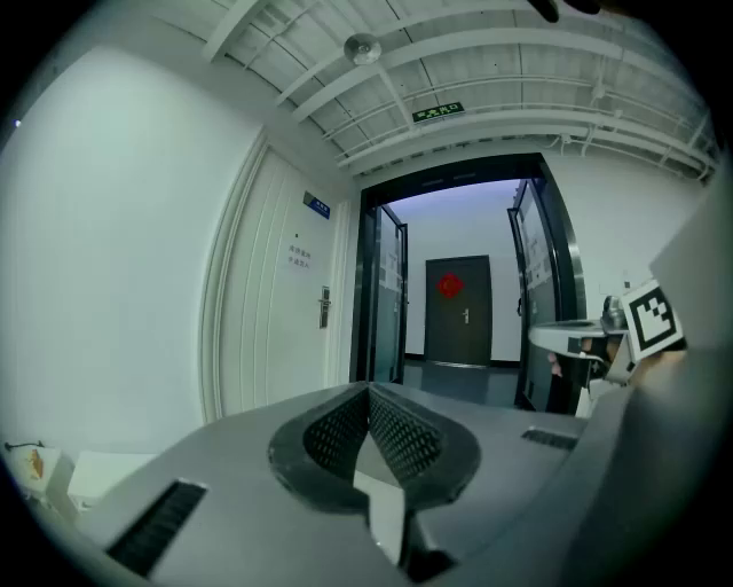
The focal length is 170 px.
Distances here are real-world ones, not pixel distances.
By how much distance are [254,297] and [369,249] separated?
119.7cm

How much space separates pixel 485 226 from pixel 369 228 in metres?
3.236

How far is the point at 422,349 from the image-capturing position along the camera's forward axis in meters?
3.727

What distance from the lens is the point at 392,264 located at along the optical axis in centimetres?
206.0

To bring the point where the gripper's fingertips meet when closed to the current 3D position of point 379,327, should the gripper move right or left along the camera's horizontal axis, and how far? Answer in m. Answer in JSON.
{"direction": "right", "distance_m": 0.142}

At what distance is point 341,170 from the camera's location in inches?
63.35

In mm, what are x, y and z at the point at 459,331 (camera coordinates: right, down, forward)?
(2026, 816, 3379)

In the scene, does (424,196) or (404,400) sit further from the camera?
(424,196)

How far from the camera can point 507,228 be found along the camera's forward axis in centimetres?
309.1

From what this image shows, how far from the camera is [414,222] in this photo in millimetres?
4220

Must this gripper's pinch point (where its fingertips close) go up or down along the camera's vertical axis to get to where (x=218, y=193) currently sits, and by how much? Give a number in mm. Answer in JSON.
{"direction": "up", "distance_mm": 585}

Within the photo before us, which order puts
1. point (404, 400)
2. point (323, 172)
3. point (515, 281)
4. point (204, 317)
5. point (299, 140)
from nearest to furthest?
1. point (404, 400)
2. point (204, 317)
3. point (299, 140)
4. point (323, 172)
5. point (515, 281)

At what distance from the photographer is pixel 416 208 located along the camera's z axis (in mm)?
4233

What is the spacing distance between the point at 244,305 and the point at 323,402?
101.9 cm

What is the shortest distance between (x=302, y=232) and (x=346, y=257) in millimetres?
494

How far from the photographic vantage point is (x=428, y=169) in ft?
5.044

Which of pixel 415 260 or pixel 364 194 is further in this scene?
pixel 415 260

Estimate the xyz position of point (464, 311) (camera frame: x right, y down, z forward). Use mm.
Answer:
(2126, 375, 3390)

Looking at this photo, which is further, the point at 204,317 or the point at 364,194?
the point at 364,194

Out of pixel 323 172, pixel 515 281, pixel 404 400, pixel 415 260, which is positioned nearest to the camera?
pixel 404 400

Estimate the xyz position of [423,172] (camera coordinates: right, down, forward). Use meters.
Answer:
(0.620, -1.290, 1.569)

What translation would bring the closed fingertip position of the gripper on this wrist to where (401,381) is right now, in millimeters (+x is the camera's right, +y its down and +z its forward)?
(457, 1060, 1929)

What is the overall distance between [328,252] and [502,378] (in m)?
3.576

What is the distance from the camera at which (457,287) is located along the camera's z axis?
3.527 metres

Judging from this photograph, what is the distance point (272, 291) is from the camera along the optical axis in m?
1.012

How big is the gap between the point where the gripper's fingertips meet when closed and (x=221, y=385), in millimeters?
1056

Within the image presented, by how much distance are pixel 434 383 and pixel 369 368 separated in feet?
6.107
